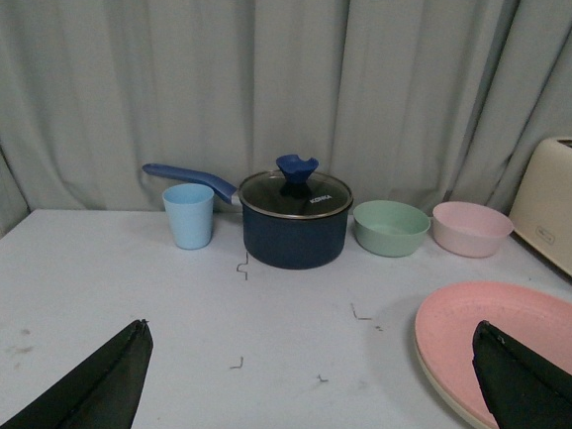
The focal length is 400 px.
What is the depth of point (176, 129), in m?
0.61
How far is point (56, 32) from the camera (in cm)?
53.5
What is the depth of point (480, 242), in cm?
59.2
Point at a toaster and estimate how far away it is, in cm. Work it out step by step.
Position in the image: (546, 215)
Opposite edges: (546, 139), (546, 258)
Size in pixels = 258 - 139 = 119 px
Physical size: about 18.3 cm
Depth = focal length * physical size / size in pixels = 400 * 18.3 / 119 = 61.5 cm
